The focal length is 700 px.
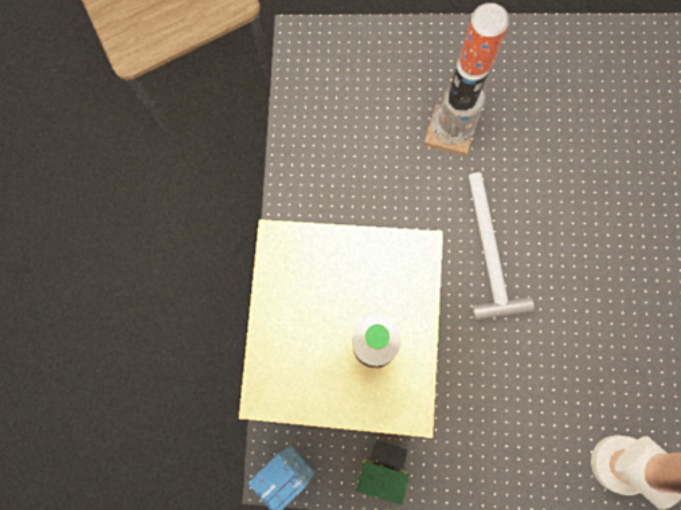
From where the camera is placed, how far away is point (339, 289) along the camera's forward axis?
1.014 meters

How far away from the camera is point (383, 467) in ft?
4.242

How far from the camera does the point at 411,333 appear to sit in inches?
39.30

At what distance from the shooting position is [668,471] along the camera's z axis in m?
1.061

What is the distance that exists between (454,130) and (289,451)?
676 mm

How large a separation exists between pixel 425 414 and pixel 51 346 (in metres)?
1.583

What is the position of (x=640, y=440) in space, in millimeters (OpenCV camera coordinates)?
(487, 305, 1188)

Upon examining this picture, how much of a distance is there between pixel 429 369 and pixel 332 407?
145 mm

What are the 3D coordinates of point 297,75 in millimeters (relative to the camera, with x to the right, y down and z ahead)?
(-93, -384, 1488)

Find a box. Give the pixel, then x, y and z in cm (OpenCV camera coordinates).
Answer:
(281, 479), at (-9.6, 36.1, 111.7)

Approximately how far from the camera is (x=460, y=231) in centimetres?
140.9

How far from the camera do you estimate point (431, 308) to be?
1.005 metres

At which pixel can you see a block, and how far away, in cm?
[390,454], 129.1 cm

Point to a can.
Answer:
[465, 89]

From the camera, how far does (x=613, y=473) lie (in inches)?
49.96

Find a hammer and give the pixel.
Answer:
[493,262]

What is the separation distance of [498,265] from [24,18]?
6.467ft

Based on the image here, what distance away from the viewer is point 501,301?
1354mm
